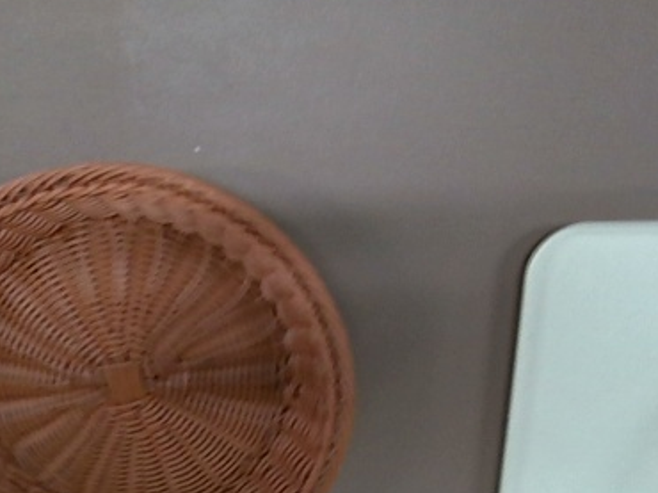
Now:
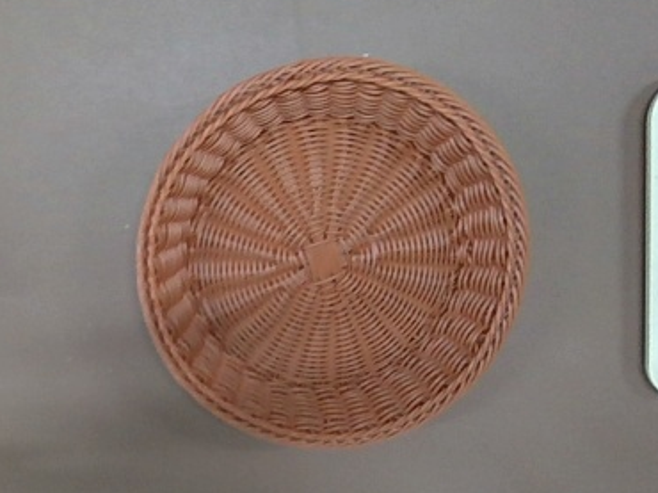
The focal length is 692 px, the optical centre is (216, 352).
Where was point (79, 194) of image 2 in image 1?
out of view
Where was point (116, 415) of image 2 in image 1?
out of view
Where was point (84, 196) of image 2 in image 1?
out of view
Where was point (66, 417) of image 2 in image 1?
out of view
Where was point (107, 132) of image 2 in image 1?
out of view
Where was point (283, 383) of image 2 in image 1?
out of view
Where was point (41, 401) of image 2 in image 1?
out of view
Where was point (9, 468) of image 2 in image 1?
out of view
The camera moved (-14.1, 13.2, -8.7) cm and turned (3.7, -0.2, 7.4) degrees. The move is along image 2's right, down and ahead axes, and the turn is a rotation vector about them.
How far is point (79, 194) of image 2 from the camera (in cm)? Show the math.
Match in image 1: out of view, so can't triangulate
Depth by eye: about 56.4 cm
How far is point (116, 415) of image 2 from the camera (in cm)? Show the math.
Match in image 1: out of view, so can't triangulate
Depth by eye: about 61.4 cm
